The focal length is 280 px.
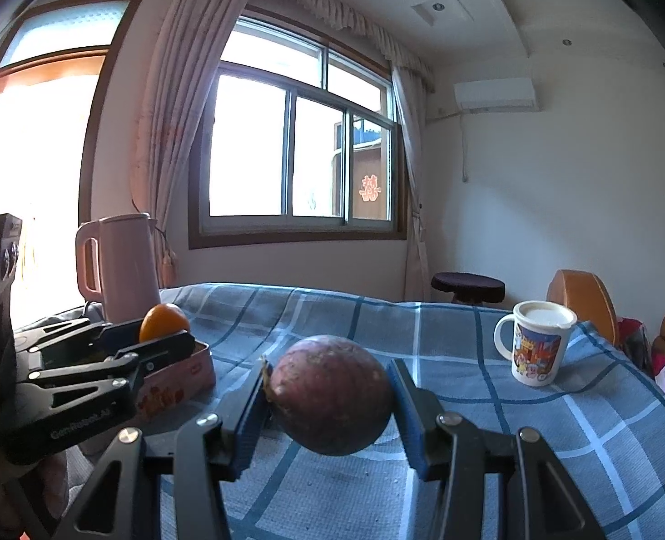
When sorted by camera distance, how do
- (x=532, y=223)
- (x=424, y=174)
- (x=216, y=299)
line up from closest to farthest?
(x=216, y=299)
(x=532, y=223)
(x=424, y=174)

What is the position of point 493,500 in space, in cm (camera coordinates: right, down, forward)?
(11.3, 15.3, 11.5)

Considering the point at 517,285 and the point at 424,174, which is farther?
the point at 424,174

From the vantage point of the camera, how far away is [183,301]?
548 millimetres

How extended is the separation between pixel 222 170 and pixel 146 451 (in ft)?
5.02

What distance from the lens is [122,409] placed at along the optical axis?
0.285 ft

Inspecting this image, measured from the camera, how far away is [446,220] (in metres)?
2.49

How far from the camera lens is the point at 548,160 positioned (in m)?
1.68

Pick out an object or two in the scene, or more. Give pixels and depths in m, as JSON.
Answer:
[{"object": "purple passion fruit", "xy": [331, 395], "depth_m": 0.083}, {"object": "tin", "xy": [177, 384], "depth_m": 0.245}]

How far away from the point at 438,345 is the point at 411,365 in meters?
0.07

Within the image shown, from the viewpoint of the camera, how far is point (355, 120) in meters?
2.02

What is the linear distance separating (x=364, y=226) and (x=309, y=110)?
3.267 ft

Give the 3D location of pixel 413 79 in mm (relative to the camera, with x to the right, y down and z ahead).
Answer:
(763, -1835, 2111)

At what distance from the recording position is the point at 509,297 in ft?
6.87

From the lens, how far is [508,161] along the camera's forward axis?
1.96 metres

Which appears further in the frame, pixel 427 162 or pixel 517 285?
pixel 427 162

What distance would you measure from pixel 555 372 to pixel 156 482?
1.383 feet

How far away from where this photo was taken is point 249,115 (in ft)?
4.60
